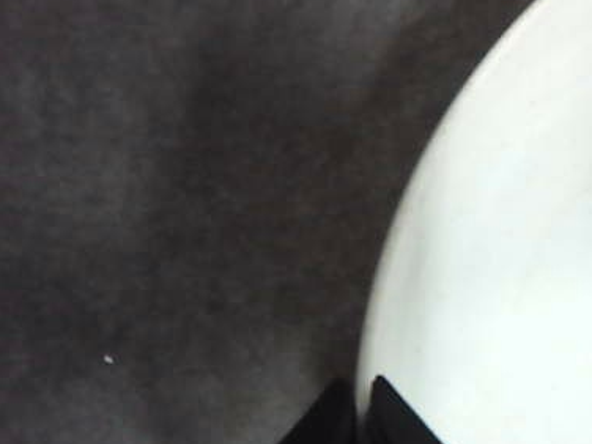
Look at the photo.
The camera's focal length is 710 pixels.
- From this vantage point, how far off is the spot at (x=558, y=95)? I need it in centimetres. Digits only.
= 14.4
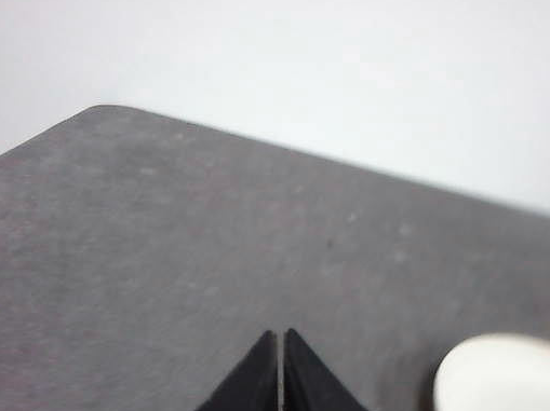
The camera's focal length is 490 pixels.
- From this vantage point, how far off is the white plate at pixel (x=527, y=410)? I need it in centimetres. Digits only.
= 33.4
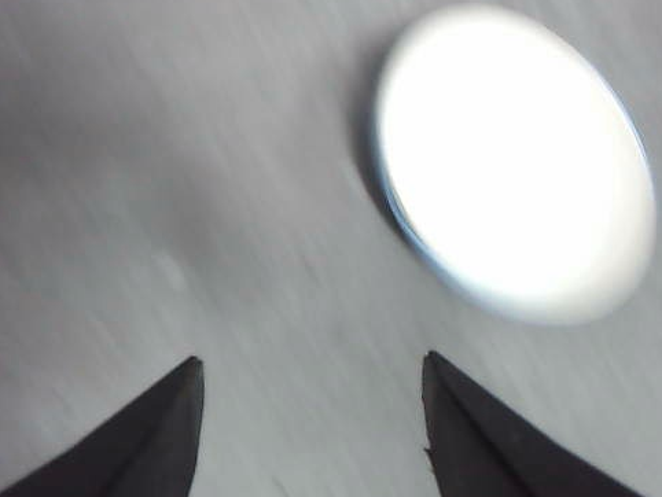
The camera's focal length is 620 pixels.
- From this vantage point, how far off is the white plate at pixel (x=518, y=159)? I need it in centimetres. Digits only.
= 43.4
